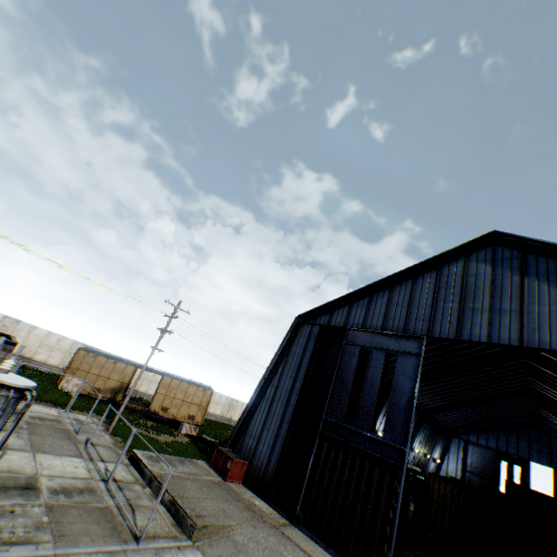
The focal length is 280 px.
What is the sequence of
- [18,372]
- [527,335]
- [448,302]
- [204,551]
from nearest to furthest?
[204,551] → [527,335] → [448,302] → [18,372]

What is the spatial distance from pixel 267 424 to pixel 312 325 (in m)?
7.15

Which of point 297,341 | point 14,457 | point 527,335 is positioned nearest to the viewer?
point 14,457

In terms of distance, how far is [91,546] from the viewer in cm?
791

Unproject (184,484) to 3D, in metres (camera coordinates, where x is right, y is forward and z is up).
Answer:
(-4.47, 13.19, -9.75)

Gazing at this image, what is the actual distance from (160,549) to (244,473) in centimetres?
902

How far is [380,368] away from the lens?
15234 mm

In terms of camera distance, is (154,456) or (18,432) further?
(154,456)

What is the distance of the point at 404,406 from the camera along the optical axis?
44.5ft

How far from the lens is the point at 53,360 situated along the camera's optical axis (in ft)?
91.2

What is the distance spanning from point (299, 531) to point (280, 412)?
19.3 ft

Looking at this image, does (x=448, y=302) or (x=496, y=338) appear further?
(x=448, y=302)

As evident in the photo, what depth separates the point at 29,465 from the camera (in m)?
10.6

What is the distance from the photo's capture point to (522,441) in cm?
4325

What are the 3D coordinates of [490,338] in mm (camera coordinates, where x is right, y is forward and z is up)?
(9886, 12992, -2781)

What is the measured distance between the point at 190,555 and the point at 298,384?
10142 mm

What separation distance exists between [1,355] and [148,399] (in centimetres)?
2575

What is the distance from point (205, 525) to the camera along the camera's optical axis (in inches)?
413

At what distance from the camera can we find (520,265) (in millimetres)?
13805

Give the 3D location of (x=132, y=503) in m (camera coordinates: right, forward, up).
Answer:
(-5.71, 10.91, -8.81)

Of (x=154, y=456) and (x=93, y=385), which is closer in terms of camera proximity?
(x=154, y=456)

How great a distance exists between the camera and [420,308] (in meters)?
15.8

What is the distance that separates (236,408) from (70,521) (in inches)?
1463
